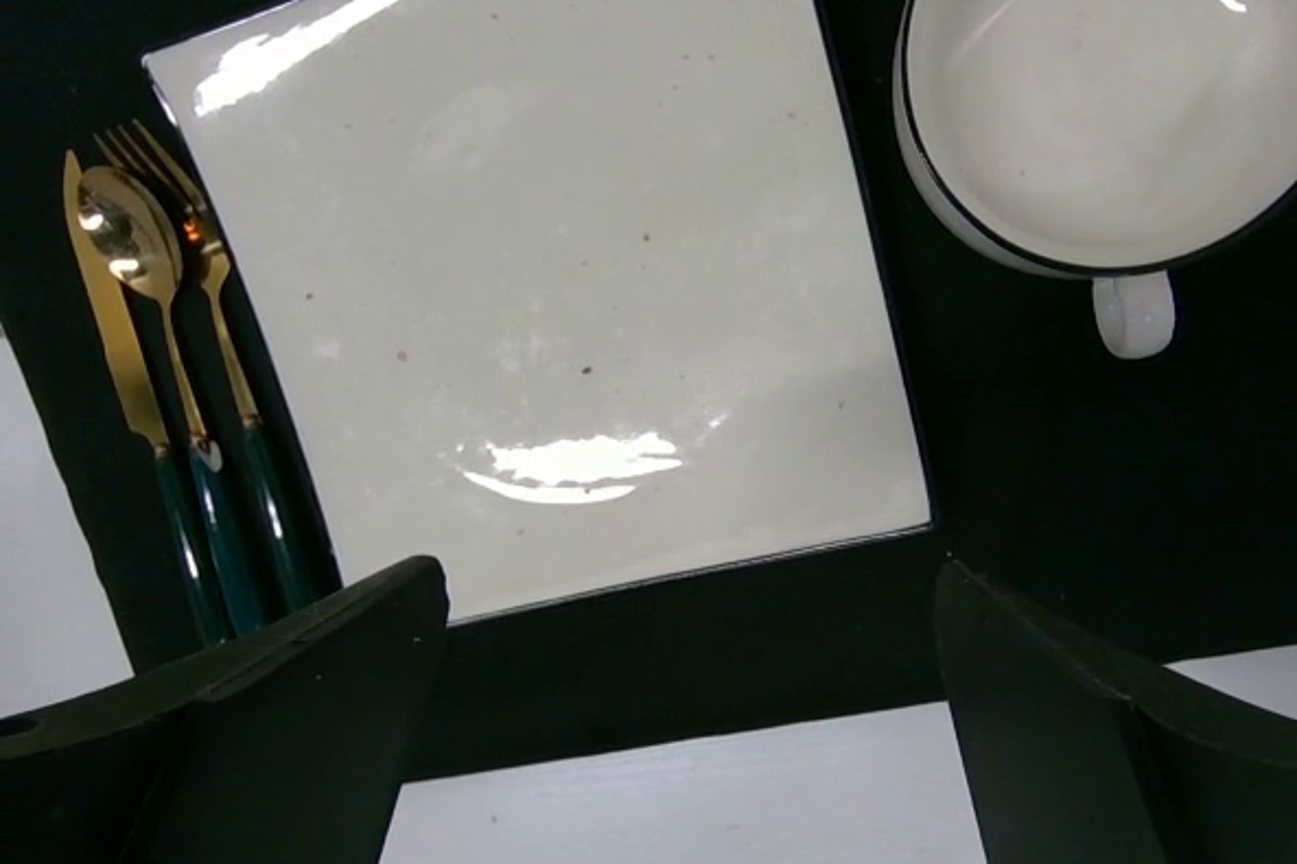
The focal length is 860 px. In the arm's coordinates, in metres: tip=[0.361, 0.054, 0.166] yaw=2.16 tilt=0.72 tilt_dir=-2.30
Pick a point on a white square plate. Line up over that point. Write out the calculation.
White square plate: at (547, 276)
Where the gripper would land: (790, 456)
Offset right in the image ≈ -0.082 m
Offset up in the image ≈ 0.057 m
Image right, in the arm's axes = (cos(yaw), sin(yaw)) = (cos(2.16), sin(2.16)) = (-0.556, 0.831)
Image up, in the arm's axes = (-sin(yaw), cos(yaw)) = (-0.831, -0.556)
Move = offset right × image right + offset up × image up = -0.082 × (-0.556, 0.831) + 0.057 × (-0.831, -0.556) = (-0.002, -0.100) m
New position = tip + move = (0.361, 0.054) + (-0.002, -0.100) = (0.359, -0.046) m
Length of the move = √((-0.002)² + (-0.100)²) = 0.100 m
Lined up before moving (within 0.02 m)? 0.100 ≥ 0.02, so no
